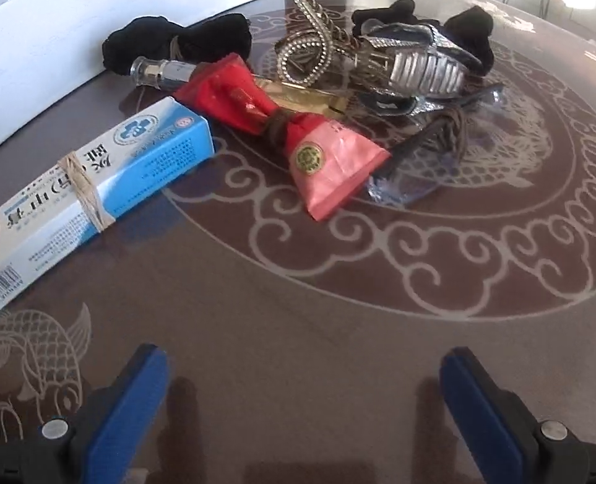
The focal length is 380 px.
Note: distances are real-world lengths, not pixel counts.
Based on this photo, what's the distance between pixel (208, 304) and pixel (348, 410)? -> They're about 6.4 centimetres apart.
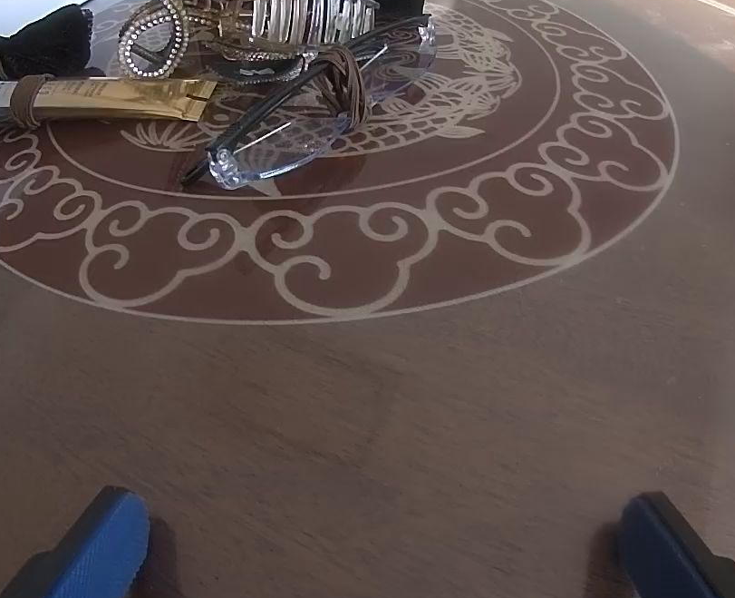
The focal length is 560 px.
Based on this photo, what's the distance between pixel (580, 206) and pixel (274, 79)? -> They're about 13.0 centimetres apart.
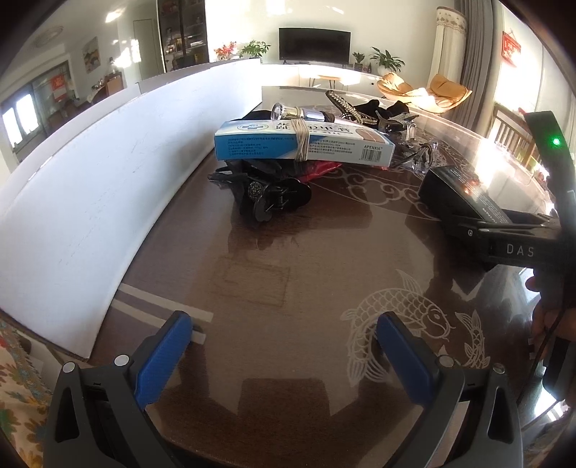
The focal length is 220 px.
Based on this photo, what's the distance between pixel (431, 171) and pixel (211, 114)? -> They're about 23.7 centimetres apart.
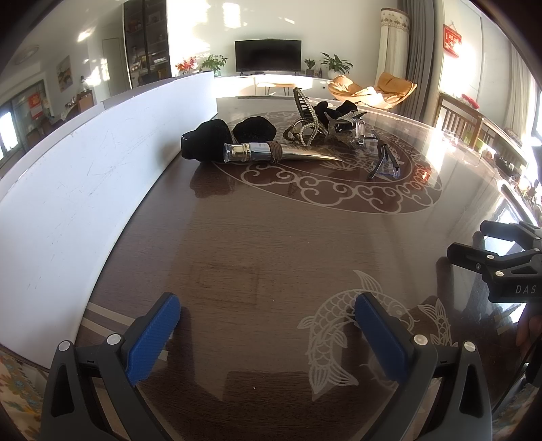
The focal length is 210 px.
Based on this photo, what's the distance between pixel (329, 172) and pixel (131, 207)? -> They're about 20.4 centimetres apart.
